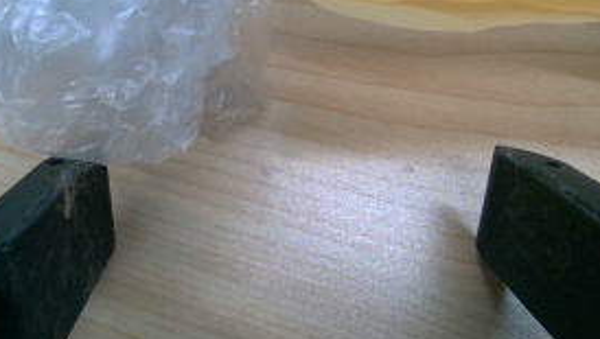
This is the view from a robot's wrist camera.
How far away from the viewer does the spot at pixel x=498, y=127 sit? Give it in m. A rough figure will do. The camera is 0.12 m from the spot at pixel x=498, y=127.
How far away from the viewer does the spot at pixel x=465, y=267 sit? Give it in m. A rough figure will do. The camera is 0.10 m from the spot at pixel x=465, y=267.
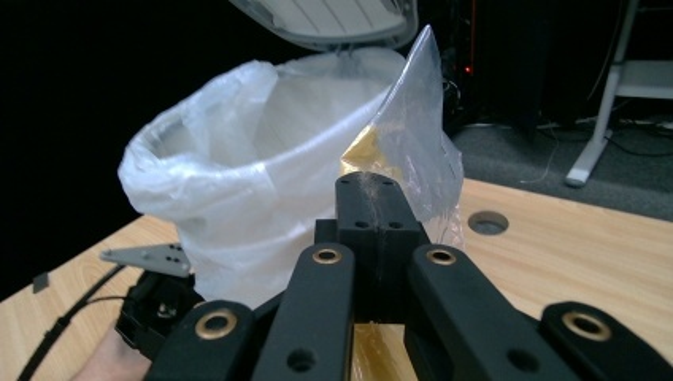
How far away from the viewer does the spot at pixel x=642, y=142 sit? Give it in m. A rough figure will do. The camera is 1.53 m from the spot at pixel x=642, y=142.
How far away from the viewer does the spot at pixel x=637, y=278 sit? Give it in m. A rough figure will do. The camera is 0.34 m from the spot at pixel x=637, y=278.
